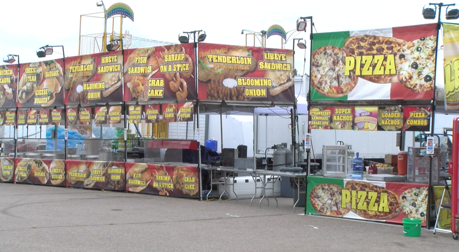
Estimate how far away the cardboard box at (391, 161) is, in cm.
1238.3
